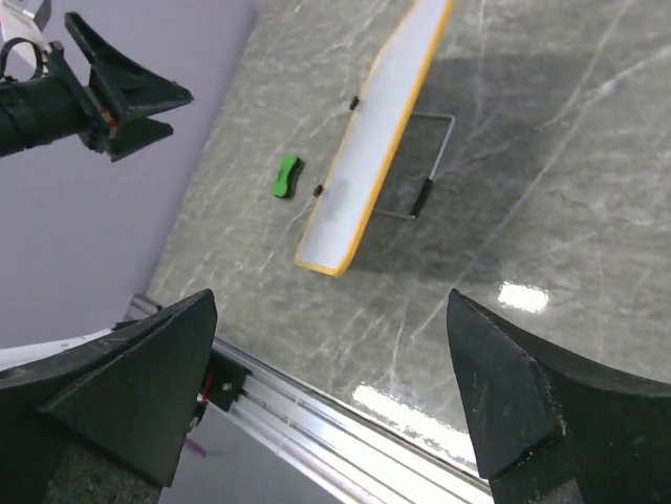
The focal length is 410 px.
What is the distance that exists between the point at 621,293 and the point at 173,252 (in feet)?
2.487

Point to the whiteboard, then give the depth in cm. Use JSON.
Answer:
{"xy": [383, 137], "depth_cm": 37.4}

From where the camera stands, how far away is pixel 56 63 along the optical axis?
1.247 ft

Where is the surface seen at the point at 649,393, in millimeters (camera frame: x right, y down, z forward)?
(45, 21, 60)

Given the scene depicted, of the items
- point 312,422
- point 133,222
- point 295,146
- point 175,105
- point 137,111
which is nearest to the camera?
point 137,111

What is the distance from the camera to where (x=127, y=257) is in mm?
840

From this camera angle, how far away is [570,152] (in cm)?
44.7

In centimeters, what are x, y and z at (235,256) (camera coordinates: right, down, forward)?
(-18.9, 1.2, 71.9)

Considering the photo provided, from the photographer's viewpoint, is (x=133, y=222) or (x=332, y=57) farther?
(x=133, y=222)

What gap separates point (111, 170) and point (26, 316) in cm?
30.3

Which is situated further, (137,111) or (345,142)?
(345,142)

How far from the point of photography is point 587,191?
426 millimetres

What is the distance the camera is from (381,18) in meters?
0.688

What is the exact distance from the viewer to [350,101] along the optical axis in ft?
2.194

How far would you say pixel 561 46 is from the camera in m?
0.489

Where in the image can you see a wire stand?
(426, 189)

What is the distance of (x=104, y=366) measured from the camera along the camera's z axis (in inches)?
3.23

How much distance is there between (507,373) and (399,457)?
16.34 inches

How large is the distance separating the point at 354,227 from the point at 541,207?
234 millimetres
